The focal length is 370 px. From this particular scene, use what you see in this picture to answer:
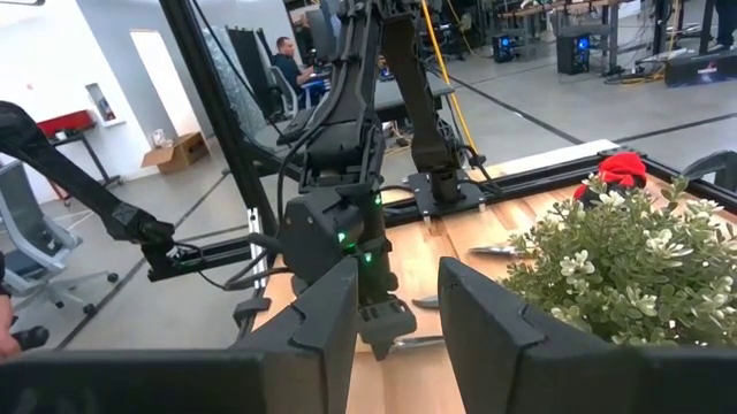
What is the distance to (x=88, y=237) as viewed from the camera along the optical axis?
3.845 meters

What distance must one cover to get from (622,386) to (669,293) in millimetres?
220

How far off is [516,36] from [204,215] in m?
5.530

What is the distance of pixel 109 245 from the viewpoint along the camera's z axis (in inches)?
138.19

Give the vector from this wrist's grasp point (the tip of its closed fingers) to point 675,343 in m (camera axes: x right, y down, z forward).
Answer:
(0.162, 0.056, 0.096)

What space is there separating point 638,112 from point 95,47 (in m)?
6.313

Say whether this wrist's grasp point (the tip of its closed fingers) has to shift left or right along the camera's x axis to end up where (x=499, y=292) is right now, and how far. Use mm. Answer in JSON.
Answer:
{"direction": "right", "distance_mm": 19}

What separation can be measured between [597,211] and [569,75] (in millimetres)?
5483

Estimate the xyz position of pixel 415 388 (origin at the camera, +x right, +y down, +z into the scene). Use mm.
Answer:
(55, 197, 409)

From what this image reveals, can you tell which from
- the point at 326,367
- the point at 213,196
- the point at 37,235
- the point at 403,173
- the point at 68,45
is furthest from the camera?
the point at 68,45

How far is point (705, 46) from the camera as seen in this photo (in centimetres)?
360.9

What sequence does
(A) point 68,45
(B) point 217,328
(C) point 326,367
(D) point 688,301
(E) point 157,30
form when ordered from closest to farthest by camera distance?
(C) point 326,367 → (D) point 688,301 → (B) point 217,328 → (A) point 68,45 → (E) point 157,30

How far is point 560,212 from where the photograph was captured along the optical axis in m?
0.287

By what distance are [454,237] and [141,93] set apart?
6.090m

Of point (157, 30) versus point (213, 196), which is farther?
point (157, 30)

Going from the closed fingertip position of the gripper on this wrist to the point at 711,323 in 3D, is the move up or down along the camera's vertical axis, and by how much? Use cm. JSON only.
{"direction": "down", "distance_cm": 4.2}

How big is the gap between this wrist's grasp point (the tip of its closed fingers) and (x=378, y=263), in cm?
29.5

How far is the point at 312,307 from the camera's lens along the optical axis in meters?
0.072

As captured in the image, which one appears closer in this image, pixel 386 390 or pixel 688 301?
pixel 688 301

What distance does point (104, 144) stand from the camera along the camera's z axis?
5.296 metres

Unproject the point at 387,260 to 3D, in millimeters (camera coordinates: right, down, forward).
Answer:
(25, 57, 419)

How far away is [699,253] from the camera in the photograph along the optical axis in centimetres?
20.7

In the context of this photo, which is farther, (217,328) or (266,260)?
(217,328)

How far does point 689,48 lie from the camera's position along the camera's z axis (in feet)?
12.661

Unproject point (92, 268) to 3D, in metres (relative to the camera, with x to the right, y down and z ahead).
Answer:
(-2.319, 0.502, 3.144)

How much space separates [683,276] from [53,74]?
6.566 metres

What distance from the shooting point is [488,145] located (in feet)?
11.076
